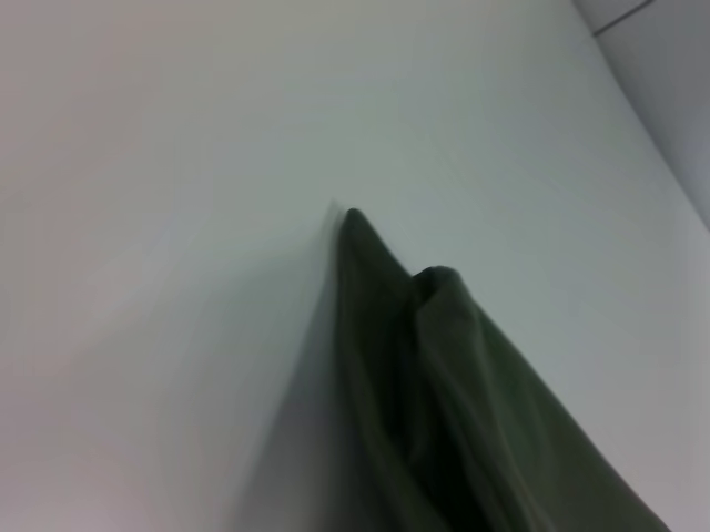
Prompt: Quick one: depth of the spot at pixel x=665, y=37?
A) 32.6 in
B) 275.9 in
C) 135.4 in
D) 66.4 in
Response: A)

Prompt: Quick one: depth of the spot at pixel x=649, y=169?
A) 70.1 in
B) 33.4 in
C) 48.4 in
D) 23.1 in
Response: B)

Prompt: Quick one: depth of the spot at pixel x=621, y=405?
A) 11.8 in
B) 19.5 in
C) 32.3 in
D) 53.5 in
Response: B)

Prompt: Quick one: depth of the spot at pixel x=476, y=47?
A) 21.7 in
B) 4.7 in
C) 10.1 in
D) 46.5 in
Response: A)

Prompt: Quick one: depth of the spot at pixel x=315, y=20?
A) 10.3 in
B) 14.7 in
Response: B)

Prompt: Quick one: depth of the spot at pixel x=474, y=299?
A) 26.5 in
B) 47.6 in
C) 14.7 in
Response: C)

